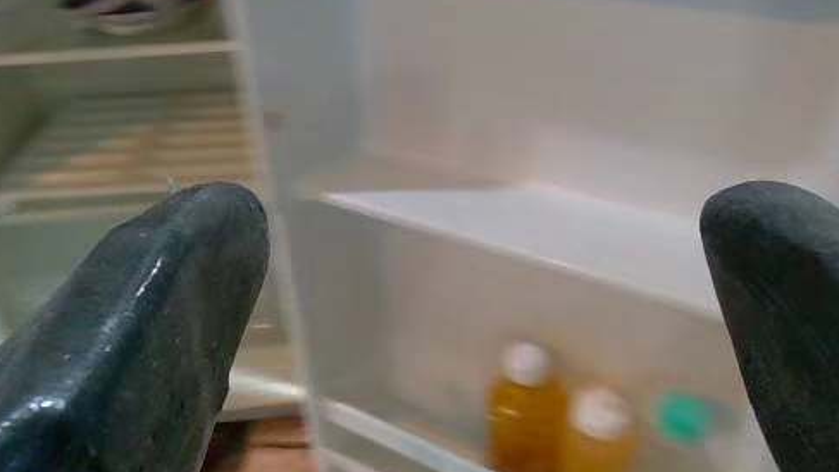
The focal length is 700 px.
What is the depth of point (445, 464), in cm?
57.0
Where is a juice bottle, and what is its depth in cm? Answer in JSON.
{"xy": [526, 397], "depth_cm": 53.3}
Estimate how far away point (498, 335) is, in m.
0.55
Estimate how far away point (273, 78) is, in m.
0.47
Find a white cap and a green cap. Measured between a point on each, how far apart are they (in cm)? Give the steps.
White cap: at (598, 410), depth ≈ 51.2 cm
Green cap: at (683, 414), depth ≈ 46.8 cm
Offset across the image ≈ 4.8 cm
Depth offset = 51.2 − 46.8 = 4.4 cm
Distance = √(offset across the image² + depth offset²) = √(4.8² + 4.4²) = 6.5 cm
